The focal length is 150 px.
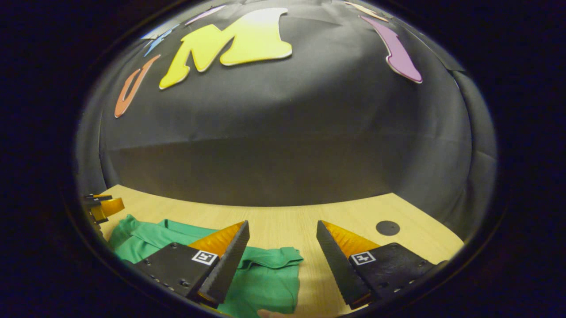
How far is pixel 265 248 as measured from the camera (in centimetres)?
18.7

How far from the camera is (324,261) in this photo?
5.95 inches

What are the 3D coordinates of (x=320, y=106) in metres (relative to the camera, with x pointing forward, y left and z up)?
(0.222, -0.064, 0.111)

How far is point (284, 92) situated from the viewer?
214 millimetres

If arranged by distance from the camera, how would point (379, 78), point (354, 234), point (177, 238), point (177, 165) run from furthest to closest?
point (177, 165) → point (379, 78) → point (177, 238) → point (354, 234)

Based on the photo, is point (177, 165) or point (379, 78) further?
point (177, 165)

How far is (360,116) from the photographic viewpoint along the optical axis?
0.227 meters

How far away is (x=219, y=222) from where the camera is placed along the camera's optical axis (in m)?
0.246

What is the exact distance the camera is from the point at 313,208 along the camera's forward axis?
0.305 metres

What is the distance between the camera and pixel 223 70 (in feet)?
0.676

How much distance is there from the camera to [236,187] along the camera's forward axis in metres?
0.284

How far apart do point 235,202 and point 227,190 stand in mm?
41

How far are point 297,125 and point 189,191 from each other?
299 mm

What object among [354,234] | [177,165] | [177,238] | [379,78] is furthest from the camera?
[177,165]

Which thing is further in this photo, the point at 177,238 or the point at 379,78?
the point at 379,78

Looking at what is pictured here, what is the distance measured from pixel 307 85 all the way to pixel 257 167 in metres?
0.195

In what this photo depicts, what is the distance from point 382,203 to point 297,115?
0.316 m

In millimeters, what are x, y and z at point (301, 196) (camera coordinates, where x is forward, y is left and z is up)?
(302, -39, -84)

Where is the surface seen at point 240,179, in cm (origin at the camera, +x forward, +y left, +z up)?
(27.6, 8.8, -3.8)

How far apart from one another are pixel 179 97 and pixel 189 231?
1.027 ft

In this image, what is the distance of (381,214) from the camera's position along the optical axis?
9.58 inches

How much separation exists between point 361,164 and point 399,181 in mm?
167

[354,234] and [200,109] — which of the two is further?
[200,109]
